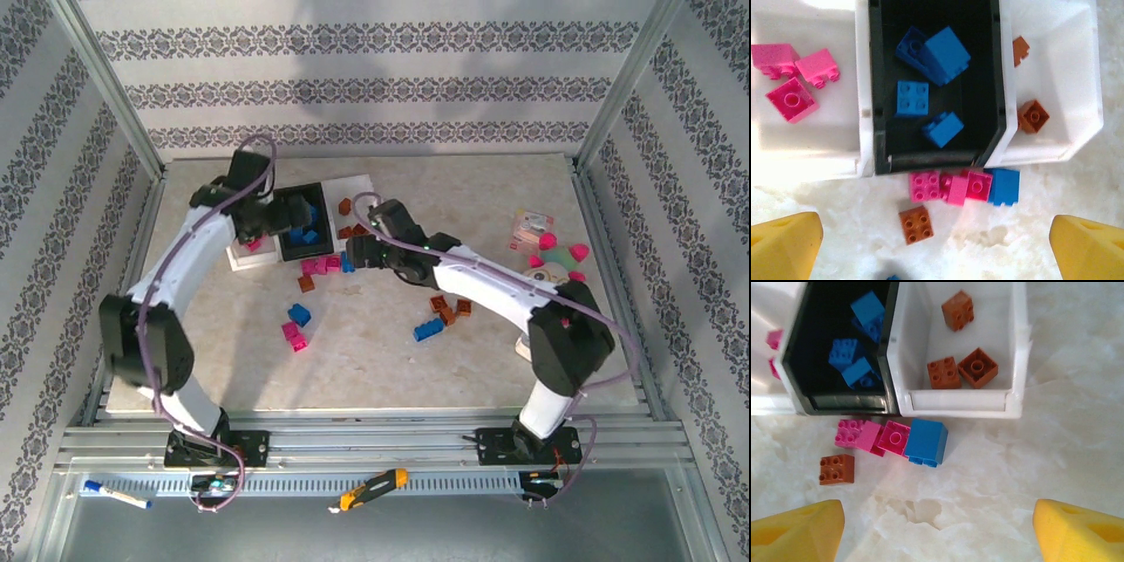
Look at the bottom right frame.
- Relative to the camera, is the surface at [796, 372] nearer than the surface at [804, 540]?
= nope
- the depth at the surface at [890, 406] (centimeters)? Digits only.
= 23.8
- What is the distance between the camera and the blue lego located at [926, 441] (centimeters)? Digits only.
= 22.5
